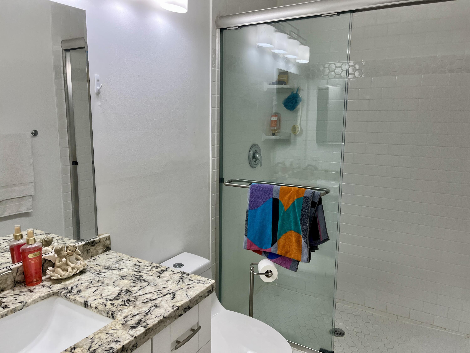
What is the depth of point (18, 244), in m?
1.25
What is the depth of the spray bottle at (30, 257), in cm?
123.3
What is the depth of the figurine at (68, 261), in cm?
131.1
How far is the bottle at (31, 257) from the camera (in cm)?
123.3
